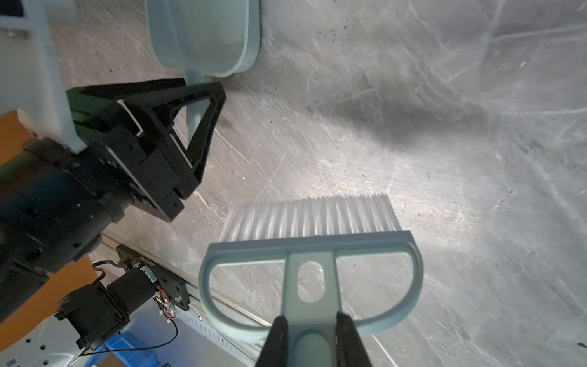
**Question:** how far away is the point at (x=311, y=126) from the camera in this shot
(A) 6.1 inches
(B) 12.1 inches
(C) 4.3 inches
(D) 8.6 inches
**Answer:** D

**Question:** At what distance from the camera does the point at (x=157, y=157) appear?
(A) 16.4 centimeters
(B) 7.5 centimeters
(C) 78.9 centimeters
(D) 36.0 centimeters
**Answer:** A

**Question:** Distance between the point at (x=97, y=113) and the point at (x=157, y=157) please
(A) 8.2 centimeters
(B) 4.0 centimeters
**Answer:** B

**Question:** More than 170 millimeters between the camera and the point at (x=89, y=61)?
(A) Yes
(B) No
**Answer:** A

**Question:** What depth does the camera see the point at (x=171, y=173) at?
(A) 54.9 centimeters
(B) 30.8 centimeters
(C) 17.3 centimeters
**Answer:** C

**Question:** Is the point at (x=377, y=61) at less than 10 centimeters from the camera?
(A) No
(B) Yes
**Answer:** A

